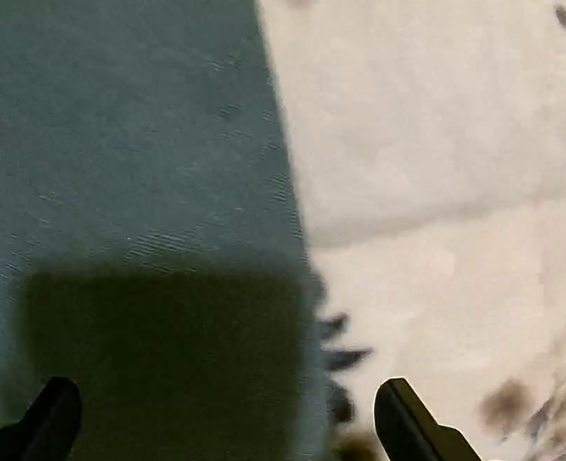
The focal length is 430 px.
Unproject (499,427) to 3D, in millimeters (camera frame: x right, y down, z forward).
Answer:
(87, 74, 142)

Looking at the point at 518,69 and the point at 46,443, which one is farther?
the point at 518,69

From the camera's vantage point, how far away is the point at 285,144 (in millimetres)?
121

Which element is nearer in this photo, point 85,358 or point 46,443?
point 46,443

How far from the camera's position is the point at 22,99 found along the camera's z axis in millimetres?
105

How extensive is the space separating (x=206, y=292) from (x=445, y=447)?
7.5 cm

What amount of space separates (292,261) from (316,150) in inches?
1.27

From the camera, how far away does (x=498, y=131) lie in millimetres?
129

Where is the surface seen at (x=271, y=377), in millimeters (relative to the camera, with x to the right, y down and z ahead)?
(-3, 44, 125)

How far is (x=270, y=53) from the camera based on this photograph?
0.386ft

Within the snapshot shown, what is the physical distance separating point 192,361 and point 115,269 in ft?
0.113

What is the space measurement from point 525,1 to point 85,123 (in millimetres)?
158

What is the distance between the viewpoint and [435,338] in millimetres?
135

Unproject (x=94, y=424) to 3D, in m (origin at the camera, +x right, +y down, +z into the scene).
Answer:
(-0.058, 0.060, 0.116)

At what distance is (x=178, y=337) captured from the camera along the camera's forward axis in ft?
0.392

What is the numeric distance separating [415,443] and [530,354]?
8.5 centimetres

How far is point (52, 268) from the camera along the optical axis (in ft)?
0.365

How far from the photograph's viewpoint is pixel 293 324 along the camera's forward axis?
12.6cm

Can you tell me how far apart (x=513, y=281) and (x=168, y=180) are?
0.119 m

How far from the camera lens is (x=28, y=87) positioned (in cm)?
10.5

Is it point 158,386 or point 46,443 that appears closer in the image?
point 46,443
